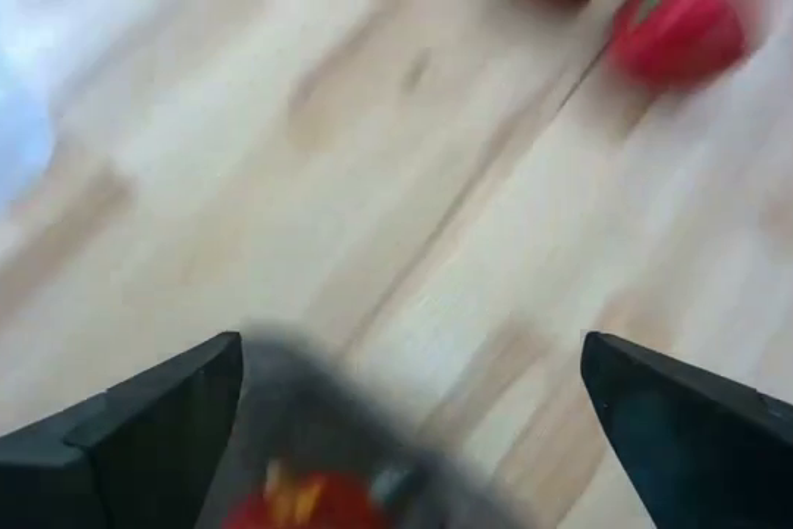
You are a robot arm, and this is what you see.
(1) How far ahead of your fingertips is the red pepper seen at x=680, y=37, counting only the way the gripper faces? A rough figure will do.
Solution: Approx. 0.20 m.
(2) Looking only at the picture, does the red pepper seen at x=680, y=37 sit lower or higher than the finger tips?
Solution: Higher.
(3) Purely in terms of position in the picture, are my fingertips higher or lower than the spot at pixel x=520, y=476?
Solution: Higher.
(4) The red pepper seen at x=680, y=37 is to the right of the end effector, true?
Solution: Yep.
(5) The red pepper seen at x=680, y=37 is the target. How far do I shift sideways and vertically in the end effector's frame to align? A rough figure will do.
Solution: Right 0.16 m, up 0.09 m.
